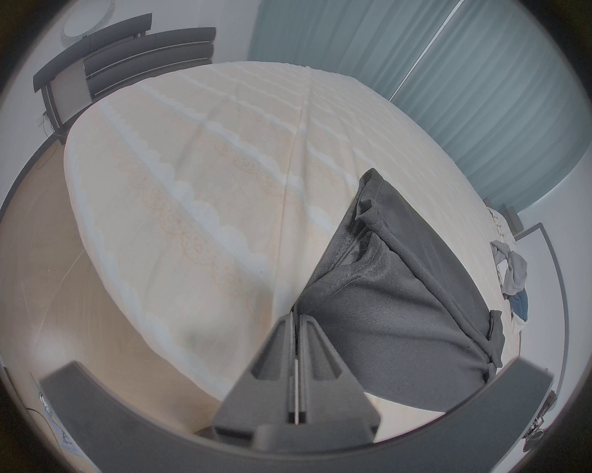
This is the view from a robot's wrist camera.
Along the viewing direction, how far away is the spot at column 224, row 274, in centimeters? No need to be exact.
Depth: 9 centimeters.

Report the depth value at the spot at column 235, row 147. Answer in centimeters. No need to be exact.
About 14 centimeters.

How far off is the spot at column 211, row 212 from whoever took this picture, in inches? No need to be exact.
I'd say 4 inches.

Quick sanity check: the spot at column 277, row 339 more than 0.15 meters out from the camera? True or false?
false

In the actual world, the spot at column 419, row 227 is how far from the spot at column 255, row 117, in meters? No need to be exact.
They're about 0.25 meters apart.

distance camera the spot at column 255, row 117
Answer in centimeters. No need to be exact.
I'd estimate 18 centimeters.

